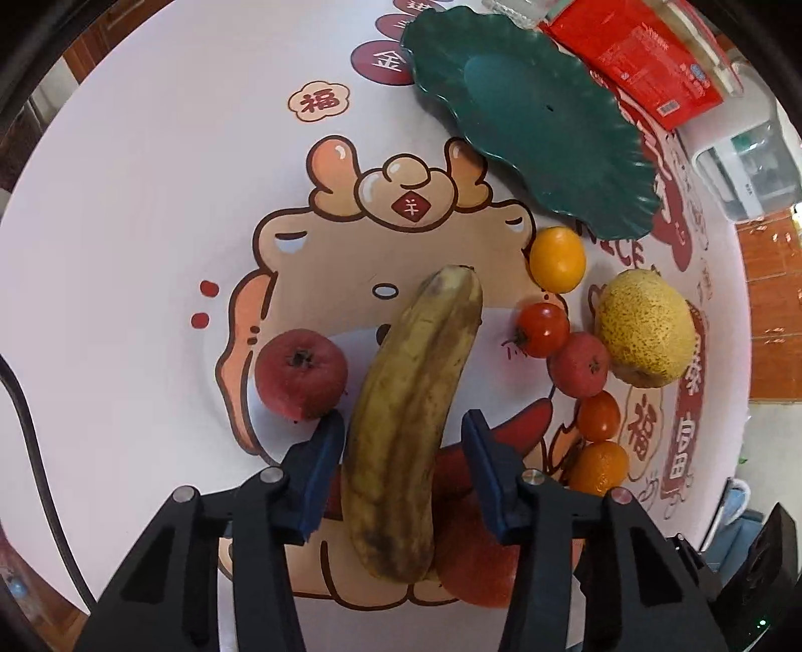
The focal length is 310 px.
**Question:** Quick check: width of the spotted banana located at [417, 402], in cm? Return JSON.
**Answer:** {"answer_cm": 3.3}

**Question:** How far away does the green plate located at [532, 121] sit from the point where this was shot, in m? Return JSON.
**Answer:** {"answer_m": 0.162}

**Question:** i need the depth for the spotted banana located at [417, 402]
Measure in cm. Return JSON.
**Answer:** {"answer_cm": 10.2}

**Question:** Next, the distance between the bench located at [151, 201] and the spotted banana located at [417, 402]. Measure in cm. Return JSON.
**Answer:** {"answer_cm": 16.2}

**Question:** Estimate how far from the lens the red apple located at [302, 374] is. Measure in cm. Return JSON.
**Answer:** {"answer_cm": 9.9}

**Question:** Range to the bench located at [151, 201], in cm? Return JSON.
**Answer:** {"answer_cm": 10.8}

